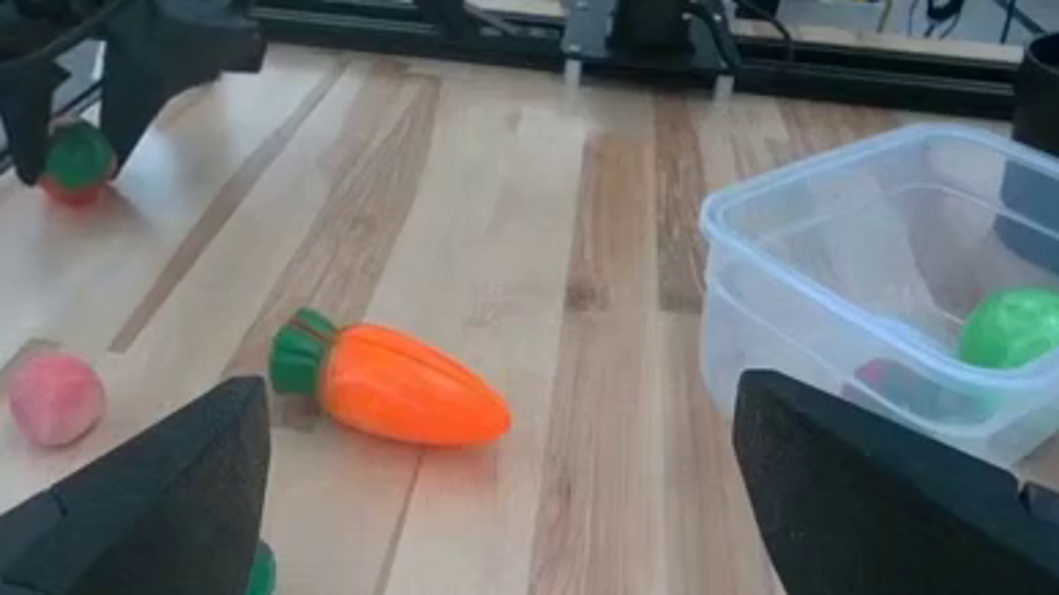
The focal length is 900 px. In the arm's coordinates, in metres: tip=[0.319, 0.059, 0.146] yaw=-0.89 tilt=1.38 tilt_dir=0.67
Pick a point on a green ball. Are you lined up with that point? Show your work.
Green ball: at (1027, 320)
Going straight down, the gripper lands: below the picture
Offset right in the picture ≈ 0.229 m
Offset up in the picture ≈ 0.189 m
Picture right, in the arm's axes = (cos(yaw), sin(yaw)) = (cos(-0.89), sin(-0.89)) = (0.629, -0.777)
Picture up, in the arm's axes = (-sin(yaw), cos(yaw)) = (0.777, 0.629)
Move = offset right * picture right + offset up * picture up = 0.229 * (0.629, -0.777) + 0.189 * (0.777, 0.629) = (0.291, -0.059) m
Target = tip + move = (0.319, 0.059) + (0.291, -0.059) = (0.610, 0.000) m
Distance to move = sqrt(0.291^2 + (-0.059)^2) = 0.297 m
Lined up (within 0.02 m)? 0.297 >= 0.02, so no
